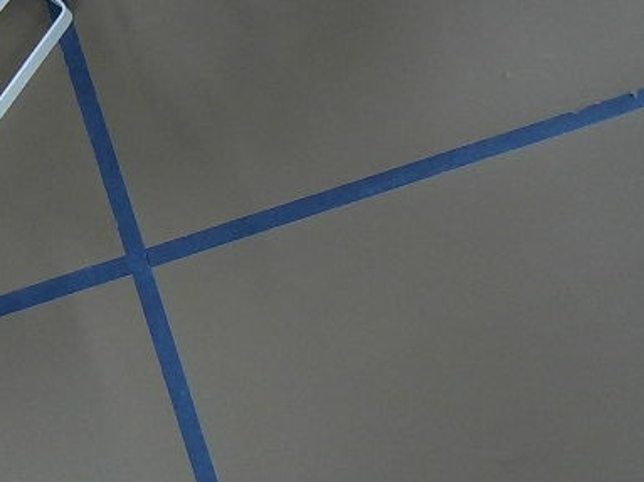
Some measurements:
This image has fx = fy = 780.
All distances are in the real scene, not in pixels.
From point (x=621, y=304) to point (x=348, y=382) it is 14.5cm.
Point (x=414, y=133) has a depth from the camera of 39.9cm.
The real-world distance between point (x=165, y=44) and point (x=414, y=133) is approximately 13.4cm.
